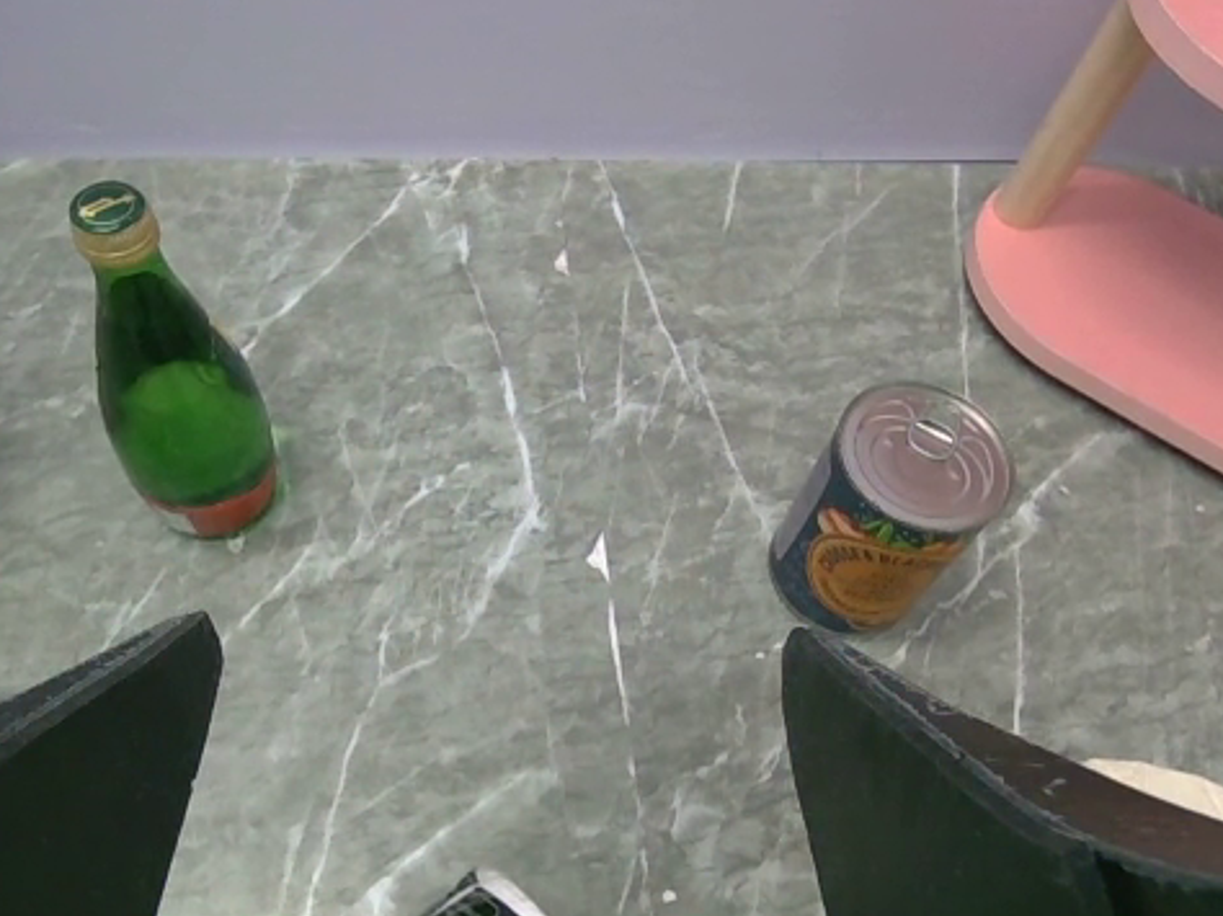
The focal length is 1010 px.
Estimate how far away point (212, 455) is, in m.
0.43
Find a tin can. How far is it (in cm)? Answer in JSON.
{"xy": [914, 470], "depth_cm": 41.2}
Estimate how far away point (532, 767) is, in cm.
44.6
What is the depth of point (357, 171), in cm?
62.1
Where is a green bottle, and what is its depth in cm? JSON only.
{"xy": [181, 403], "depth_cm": 40.7}
